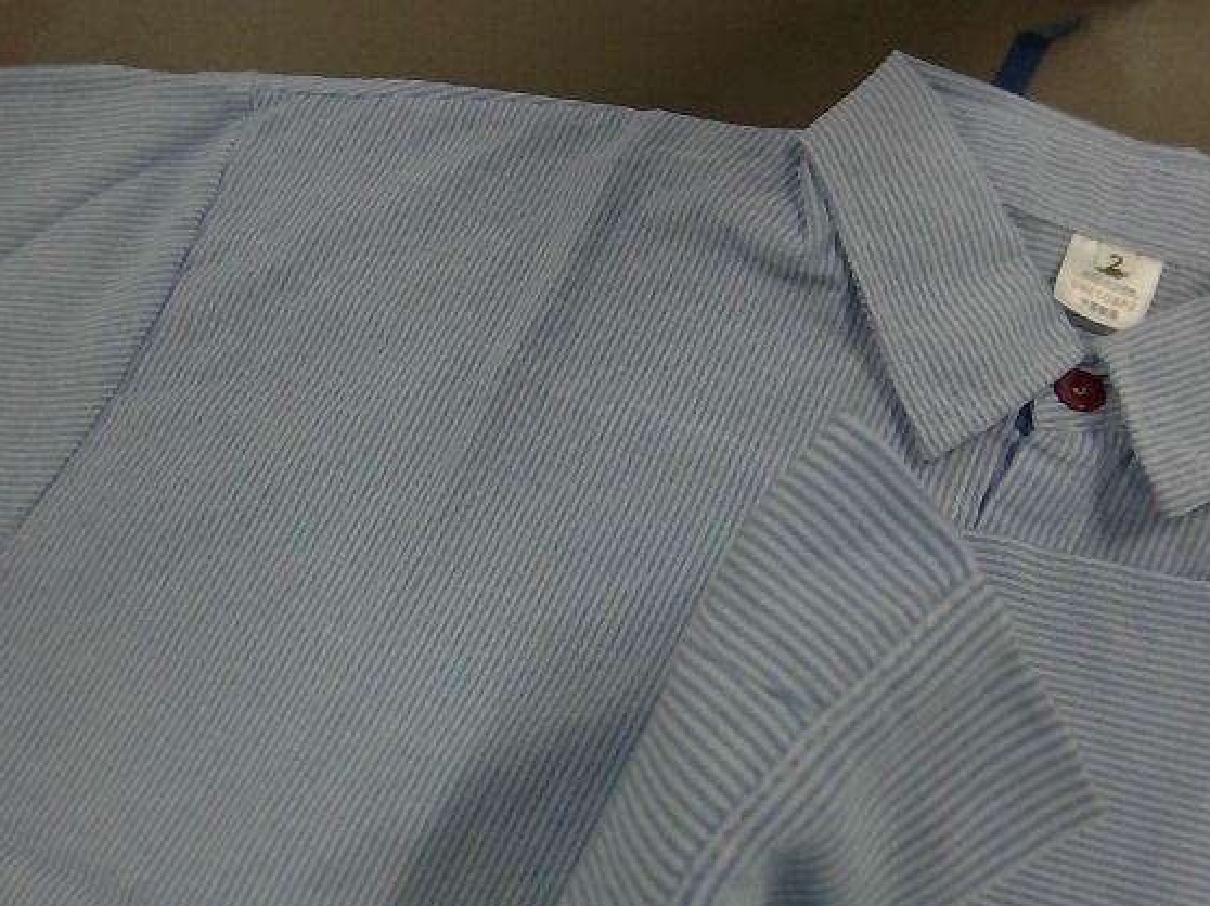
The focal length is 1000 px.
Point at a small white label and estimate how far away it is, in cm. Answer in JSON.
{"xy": [1106, 282], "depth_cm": 28.2}
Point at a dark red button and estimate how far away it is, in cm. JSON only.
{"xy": [1078, 389], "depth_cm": 27.4}
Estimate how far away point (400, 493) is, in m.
0.288
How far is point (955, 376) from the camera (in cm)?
27.6
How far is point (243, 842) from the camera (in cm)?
26.5
